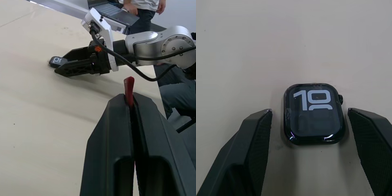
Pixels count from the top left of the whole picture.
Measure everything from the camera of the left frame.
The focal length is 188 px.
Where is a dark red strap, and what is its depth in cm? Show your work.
Pixel: (128, 91)
Endpoints: (129, 77), (129, 107)
Apparent span = 107 - 77 = 30 px
Real span ≈ 1.3 cm
Depth = focal length * real span / apparent span = 188 * 1.3 / 30 = 8.1 cm
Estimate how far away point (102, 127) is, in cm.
6.9
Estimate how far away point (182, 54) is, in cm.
31.8
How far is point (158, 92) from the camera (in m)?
0.420
